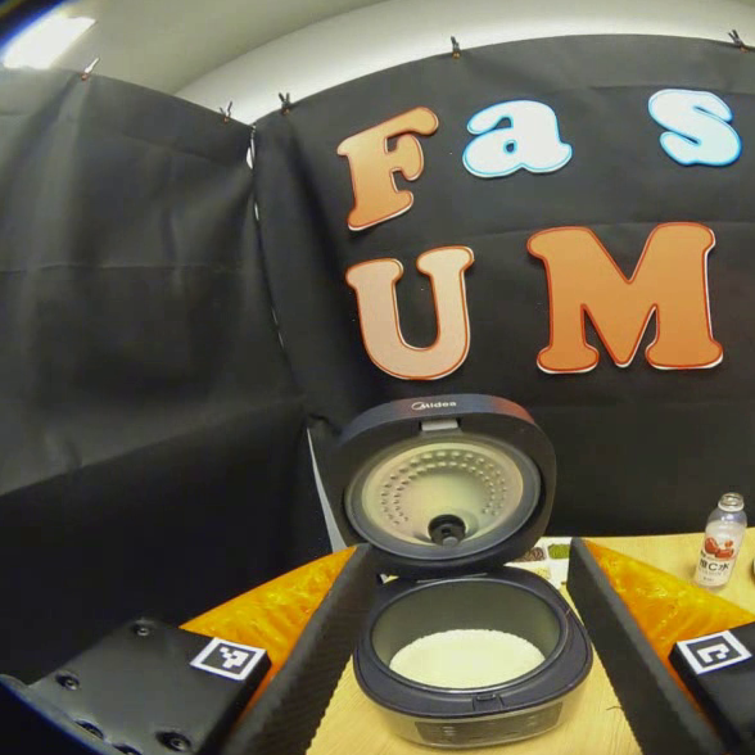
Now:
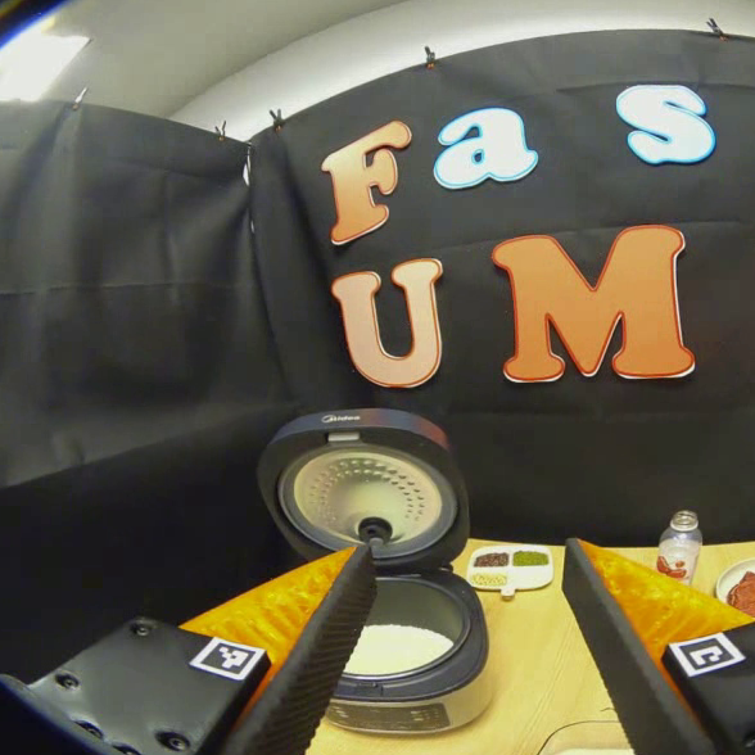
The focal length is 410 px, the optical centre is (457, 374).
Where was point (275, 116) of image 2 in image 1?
[284, 99]
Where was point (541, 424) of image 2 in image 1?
[576, 415]
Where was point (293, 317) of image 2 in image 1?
[299, 306]
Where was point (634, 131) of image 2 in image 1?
[666, 132]
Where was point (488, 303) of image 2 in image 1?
[520, 294]
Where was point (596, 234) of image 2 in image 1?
[630, 228]
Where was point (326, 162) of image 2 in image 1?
[343, 146]
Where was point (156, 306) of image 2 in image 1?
[158, 290]
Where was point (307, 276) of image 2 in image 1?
[315, 264]
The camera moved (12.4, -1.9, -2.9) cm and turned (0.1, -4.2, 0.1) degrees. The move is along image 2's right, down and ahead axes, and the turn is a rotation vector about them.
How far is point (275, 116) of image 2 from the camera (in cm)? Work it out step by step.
In image 1: (284, 99)
Lens distortion: too large to triangulate
Depth ≈ 108.2 cm
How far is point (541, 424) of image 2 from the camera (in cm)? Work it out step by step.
In image 1: (576, 415)
Lens distortion: too large to triangulate
Depth ≈ 81.6 cm
